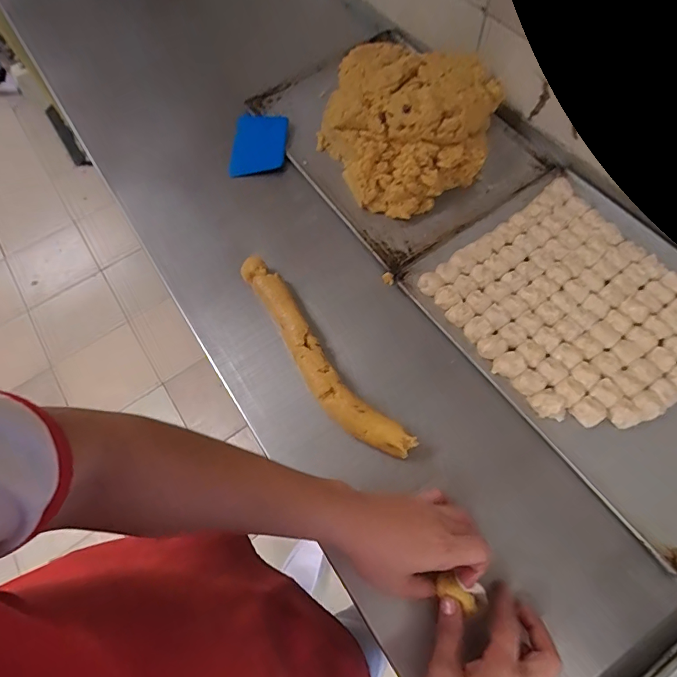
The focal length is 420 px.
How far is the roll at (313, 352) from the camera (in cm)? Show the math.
Edges: (240, 267), (400, 459)
Real size ≈ 31.8 cm
Size in pixels = √((400 − 240)² + (459 − 267)²) = 250 px
Depth = focal length × real size ÷ size in pixels = 420 × 31.8 ÷ 250 = 53.4 cm
